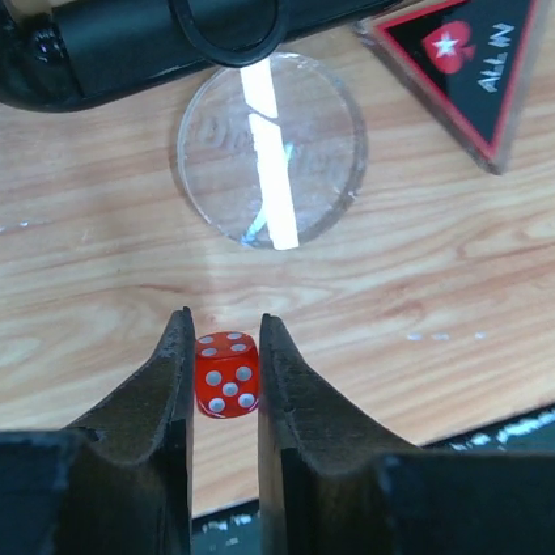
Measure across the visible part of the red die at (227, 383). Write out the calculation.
Actual span ≈ 1.9 cm
Edge pixels: (227, 333), (227, 416)
Apparent span = 416 - 333 = 83 px
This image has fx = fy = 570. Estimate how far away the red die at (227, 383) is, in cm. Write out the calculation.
Depth = focal length * actual span / apparent span = 570 * 1.9 / 83 = 13.0 cm
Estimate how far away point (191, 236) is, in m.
0.18
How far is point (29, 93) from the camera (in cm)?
13.9
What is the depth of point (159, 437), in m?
0.07
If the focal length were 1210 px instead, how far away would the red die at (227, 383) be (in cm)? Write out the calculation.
Depth = focal length * actual span / apparent span = 1210 * 1.9 / 83 = 27.7 cm
